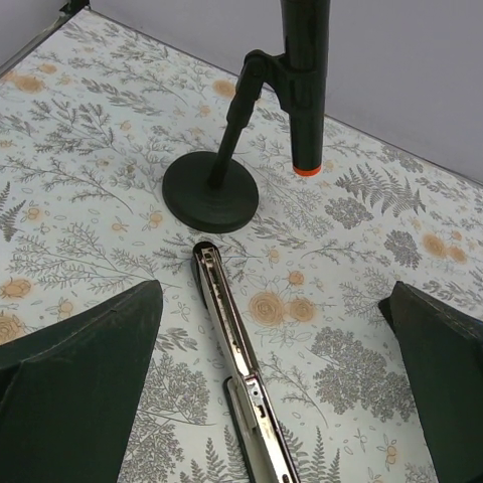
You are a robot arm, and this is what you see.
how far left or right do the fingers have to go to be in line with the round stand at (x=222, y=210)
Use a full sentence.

To line the gripper up with the round stand, it needs to move 0.066 meters left.

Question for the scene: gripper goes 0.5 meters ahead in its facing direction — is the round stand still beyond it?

No.

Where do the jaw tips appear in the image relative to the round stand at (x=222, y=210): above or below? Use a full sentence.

In the image, the jaw tips are below the round stand at (x=222, y=210).

